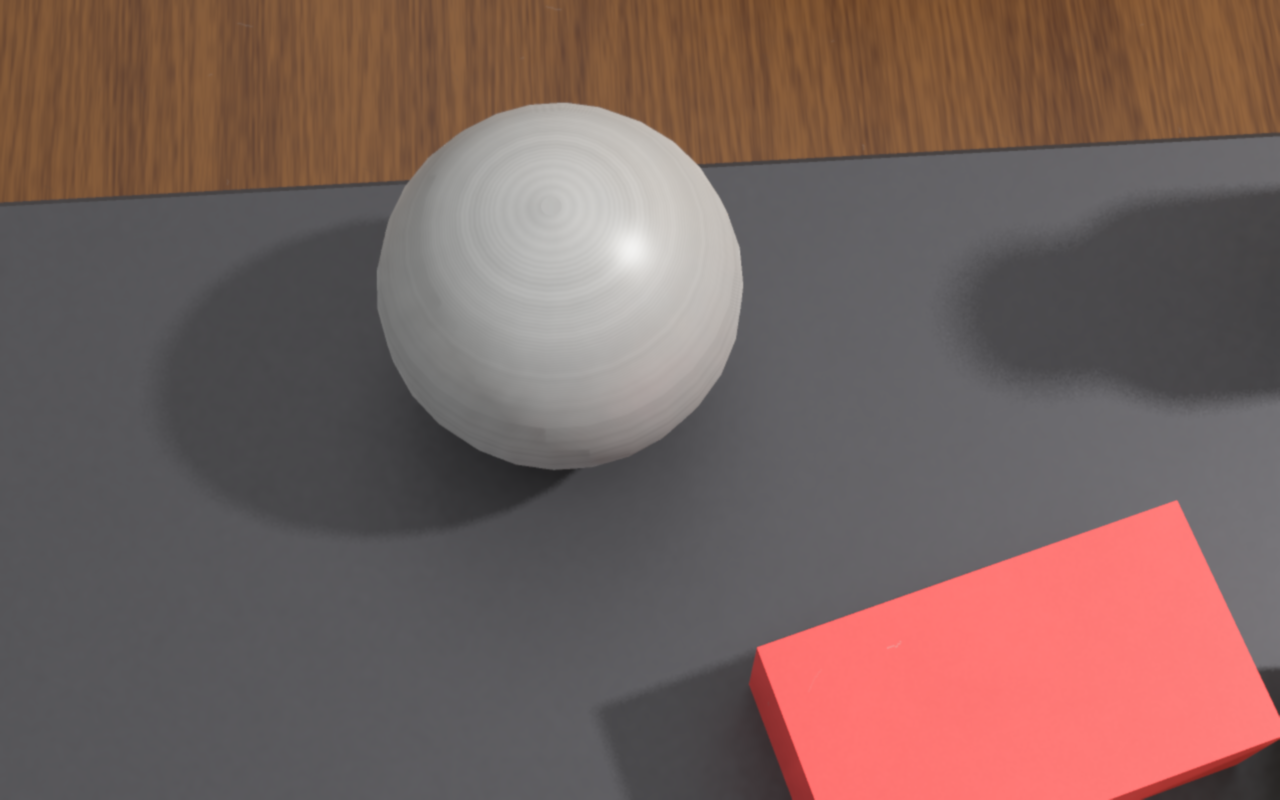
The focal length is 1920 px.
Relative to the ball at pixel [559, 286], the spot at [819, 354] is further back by 6.4 cm.
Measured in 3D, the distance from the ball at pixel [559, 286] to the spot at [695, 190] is 3.4 cm.
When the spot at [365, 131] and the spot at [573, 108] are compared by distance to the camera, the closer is the spot at [573, 108].
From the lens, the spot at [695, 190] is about 33.6 cm away.
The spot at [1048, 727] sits 32.6 cm from the camera.
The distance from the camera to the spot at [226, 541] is 37.0 cm.
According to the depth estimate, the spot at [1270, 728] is 32.6 cm from the camera.
